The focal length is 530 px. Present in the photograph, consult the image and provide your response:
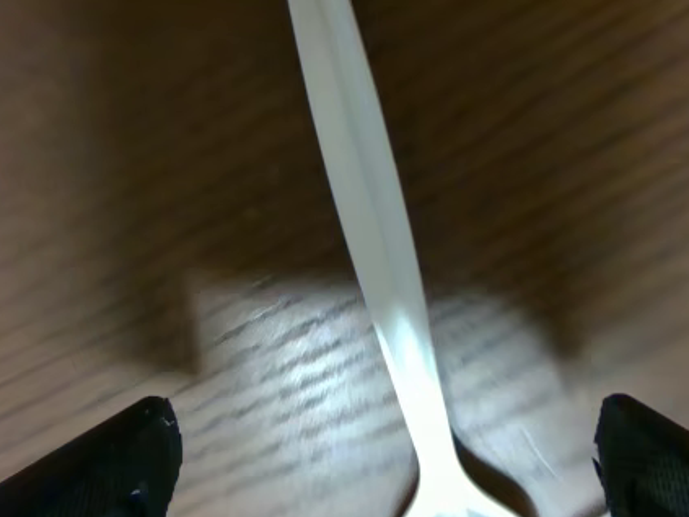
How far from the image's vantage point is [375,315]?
103 millimetres

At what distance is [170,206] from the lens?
3.89 inches

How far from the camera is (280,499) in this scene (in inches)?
4.73

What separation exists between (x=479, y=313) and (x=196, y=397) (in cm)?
6.1

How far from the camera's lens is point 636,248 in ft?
0.315

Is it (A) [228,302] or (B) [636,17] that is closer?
(B) [636,17]

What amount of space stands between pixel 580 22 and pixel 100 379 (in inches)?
4.46

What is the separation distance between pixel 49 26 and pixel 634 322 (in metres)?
0.118

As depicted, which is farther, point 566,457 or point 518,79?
point 566,457

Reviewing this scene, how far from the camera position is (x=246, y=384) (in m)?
0.110

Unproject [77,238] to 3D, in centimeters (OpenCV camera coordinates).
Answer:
(-5.0, -0.4, 10.2)

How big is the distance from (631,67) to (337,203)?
5.6cm

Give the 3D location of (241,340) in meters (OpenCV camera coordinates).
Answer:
(-0.020, 0.016, 0.107)

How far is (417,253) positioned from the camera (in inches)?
3.89

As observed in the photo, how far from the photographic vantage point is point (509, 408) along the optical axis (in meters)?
0.109

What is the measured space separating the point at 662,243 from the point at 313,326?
68 mm

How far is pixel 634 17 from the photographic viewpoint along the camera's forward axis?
0.083m

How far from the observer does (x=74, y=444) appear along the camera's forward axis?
76 mm

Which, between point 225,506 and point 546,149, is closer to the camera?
point 546,149

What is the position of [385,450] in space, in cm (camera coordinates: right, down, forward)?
(0.9, 4.1, 11.4)

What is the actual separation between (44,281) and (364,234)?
0.063m
